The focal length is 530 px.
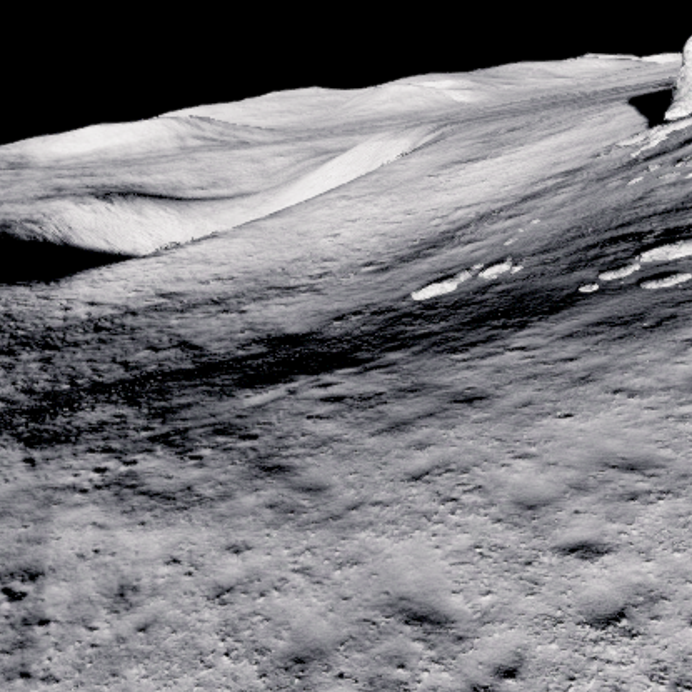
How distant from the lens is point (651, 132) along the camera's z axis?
115ft

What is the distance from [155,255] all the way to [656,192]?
42174 mm

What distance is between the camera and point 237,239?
5073 centimetres

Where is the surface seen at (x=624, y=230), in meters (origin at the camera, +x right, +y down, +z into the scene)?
(10.66, -4.44, 21.32)

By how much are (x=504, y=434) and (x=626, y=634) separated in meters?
4.51

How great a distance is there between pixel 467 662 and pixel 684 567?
2.98 metres

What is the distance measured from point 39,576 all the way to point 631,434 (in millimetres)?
12068

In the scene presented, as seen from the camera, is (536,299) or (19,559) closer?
(19,559)

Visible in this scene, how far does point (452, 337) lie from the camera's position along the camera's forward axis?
16.6 metres

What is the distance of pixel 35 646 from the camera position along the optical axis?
915 cm

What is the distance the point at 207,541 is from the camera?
1045 centimetres

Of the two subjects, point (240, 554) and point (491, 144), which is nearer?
point (240, 554)

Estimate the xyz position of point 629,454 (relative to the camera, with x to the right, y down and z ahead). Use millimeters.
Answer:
(4619, 1778, 9062)

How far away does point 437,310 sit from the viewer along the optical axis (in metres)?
20.2

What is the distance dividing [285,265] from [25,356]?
19.1m

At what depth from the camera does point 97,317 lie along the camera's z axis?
36924 mm

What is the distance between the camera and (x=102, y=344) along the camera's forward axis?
3083 centimetres

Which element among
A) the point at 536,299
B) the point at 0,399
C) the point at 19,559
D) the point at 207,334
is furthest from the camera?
the point at 207,334

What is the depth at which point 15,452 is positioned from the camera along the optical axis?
17745 mm

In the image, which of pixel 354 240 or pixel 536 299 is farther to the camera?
pixel 354 240

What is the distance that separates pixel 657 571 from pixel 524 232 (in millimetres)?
23015

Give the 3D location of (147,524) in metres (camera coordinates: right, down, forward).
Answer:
(-4.46, 3.99, 11.65)

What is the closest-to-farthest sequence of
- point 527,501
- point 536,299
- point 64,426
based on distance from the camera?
point 527,501 → point 536,299 → point 64,426
